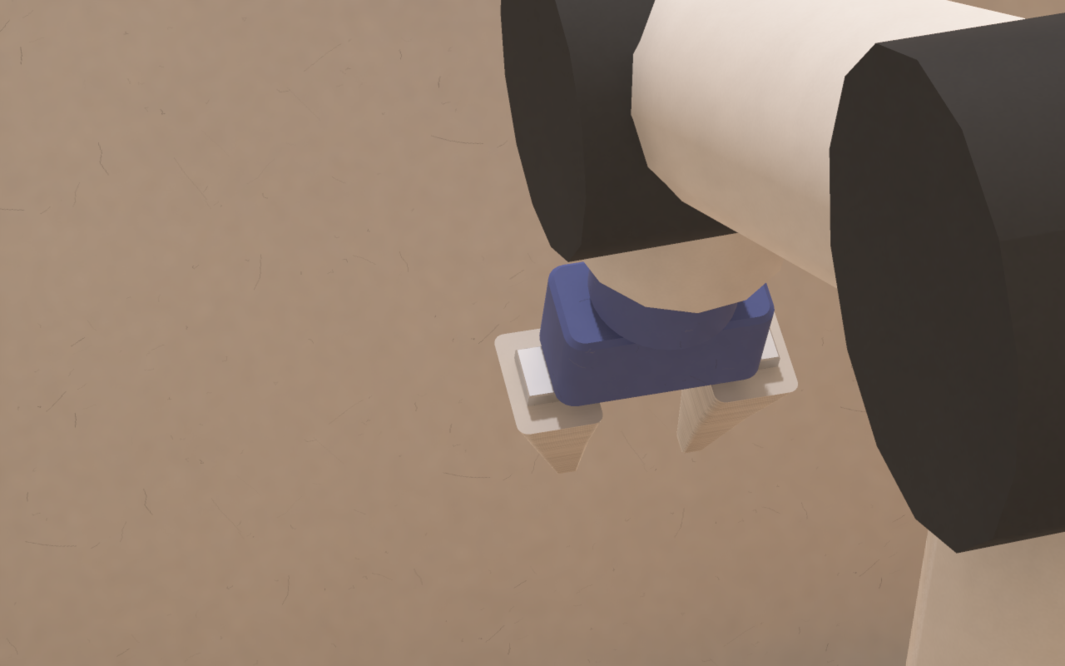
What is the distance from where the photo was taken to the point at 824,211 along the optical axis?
1.940ft

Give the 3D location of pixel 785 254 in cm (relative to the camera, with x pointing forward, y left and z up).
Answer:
(66.4, -6.0, 1.9)

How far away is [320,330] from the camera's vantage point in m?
1.126

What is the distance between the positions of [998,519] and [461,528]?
0.748m

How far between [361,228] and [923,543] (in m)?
0.341

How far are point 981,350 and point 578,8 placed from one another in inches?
11.70

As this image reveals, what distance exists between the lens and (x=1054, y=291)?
0.455 m

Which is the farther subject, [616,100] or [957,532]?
[616,100]

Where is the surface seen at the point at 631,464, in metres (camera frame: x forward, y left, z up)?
(1.214, -0.043, -0.057)

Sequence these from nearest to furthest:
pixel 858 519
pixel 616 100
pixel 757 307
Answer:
1. pixel 616 100
2. pixel 757 307
3. pixel 858 519

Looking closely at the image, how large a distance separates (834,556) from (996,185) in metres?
0.836

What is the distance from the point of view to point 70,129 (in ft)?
3.401

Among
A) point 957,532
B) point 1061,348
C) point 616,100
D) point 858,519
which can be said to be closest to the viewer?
point 1061,348

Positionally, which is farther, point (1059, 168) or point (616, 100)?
point (616, 100)

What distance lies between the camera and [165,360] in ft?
3.665

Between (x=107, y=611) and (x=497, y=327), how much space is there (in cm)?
21.2

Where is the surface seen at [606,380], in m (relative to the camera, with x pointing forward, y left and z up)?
(0.893, -0.024, -0.015)

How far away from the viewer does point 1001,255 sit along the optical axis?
45.4cm

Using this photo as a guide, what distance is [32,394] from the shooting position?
1112mm

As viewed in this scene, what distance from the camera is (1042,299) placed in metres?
0.455

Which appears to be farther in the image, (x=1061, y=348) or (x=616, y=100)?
(x=616, y=100)

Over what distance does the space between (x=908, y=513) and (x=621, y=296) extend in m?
0.451

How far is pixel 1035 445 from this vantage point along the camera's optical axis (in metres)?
0.463
